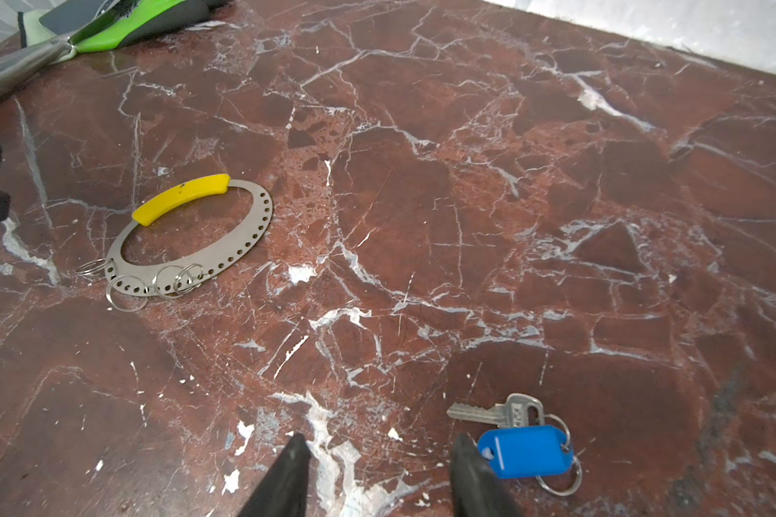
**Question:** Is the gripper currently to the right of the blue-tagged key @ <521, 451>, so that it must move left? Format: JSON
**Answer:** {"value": false}

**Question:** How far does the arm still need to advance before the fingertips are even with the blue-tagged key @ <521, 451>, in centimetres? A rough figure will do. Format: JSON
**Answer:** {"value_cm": 5}

